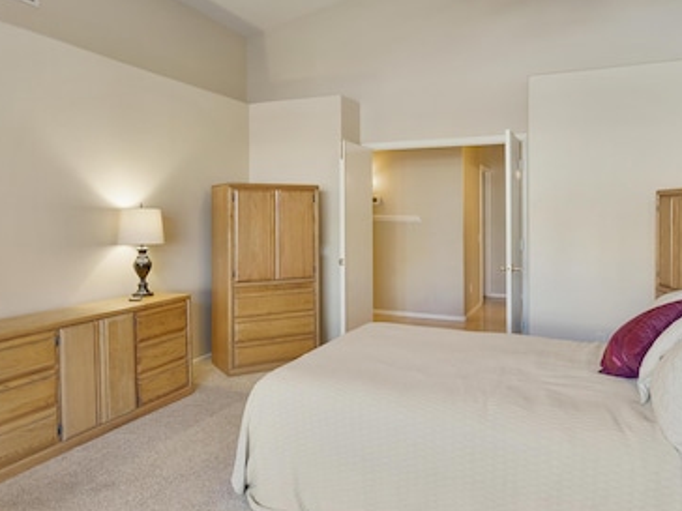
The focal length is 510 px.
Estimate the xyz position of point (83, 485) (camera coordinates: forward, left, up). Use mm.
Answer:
(2532, 1284, -1148)

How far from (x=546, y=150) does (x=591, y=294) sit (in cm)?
120

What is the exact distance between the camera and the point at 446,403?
198cm

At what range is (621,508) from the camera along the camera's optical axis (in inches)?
66.0

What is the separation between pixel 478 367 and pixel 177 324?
2299 mm

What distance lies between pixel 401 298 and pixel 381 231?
39.3 inches

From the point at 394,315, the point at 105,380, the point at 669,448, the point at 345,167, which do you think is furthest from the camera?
the point at 394,315

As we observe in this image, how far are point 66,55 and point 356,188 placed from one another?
2.69 m

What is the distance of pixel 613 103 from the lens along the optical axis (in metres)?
3.96

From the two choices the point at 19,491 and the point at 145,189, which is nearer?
the point at 19,491

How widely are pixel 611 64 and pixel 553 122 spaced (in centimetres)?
87

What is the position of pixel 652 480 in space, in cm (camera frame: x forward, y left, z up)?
(165, -99, -71)

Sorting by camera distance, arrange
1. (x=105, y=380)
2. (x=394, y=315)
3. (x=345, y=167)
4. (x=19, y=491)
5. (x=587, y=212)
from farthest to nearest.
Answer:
1. (x=394, y=315)
2. (x=345, y=167)
3. (x=587, y=212)
4. (x=105, y=380)
5. (x=19, y=491)

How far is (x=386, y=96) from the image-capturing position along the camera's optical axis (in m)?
5.31

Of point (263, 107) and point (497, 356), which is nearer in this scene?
point (497, 356)

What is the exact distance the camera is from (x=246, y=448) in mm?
2314

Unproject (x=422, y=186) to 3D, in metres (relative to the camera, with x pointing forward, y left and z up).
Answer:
(7.13, -1.13, 0.96)

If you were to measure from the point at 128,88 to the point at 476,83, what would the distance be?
3129mm

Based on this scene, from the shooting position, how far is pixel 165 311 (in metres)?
3.65

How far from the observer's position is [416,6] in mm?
5121

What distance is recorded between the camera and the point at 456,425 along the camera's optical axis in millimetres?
1894

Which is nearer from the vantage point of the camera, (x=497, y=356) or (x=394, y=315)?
(x=497, y=356)

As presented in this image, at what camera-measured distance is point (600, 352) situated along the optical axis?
106 inches
